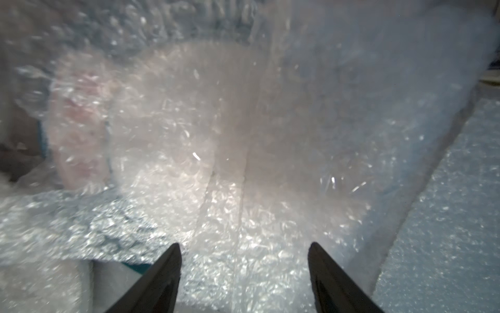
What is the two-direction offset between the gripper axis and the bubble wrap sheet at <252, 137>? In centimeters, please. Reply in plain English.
Needs 0.4 cm to the right and 4.0 cm up to point at the bubble wrap sheet at <252, 137>.
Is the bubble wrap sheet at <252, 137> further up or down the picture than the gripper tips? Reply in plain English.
The bubble wrap sheet at <252, 137> is further up in the picture.
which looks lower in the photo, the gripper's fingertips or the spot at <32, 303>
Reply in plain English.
In the photo, the spot at <32, 303> appears lower than the gripper's fingertips.
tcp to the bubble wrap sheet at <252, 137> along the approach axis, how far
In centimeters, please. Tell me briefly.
5.8 cm or so.
